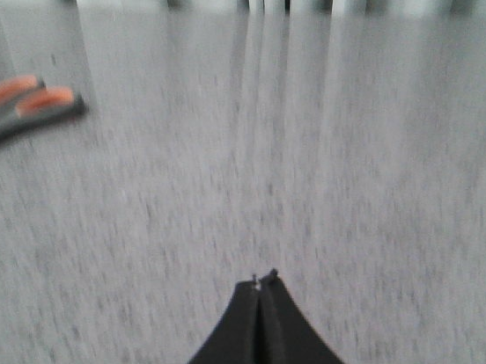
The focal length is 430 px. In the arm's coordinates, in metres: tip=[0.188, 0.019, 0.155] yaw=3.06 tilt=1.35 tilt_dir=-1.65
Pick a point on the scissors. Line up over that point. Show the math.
Scissors: pixel (18, 105)
Where the gripper would land: below the picture
Offset right in the picture ≈ -0.177 m
Offset up in the picture ≈ 0.231 m
Picture right, in the arm's axes = (cos(yaw), sin(yaw)) = (cos(3.06), sin(3.06)) = (-0.997, 0.082)
Picture up, in the arm's axes = (-sin(yaw), cos(yaw)) = (-0.082, -0.997)
Move = offset right × picture right + offset up × picture up = -0.177 × (-0.997, 0.082) + 0.231 × (-0.082, -0.997) = (0.158, -0.245) m
Target = tip + move = (0.188, 0.019) + (0.158, -0.245) = (0.346, -0.226) m
Distance to move = √(0.158² + (-0.245)²) = 0.292 m
Lined up before the move (within 0.02 m)? 0.292 ≥ 0.02, so no
